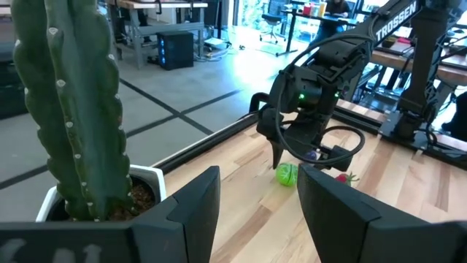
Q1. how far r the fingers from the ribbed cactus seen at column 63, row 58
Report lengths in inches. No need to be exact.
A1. 6

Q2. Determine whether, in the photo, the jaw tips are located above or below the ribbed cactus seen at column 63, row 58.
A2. below

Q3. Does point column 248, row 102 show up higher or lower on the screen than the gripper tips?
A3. higher

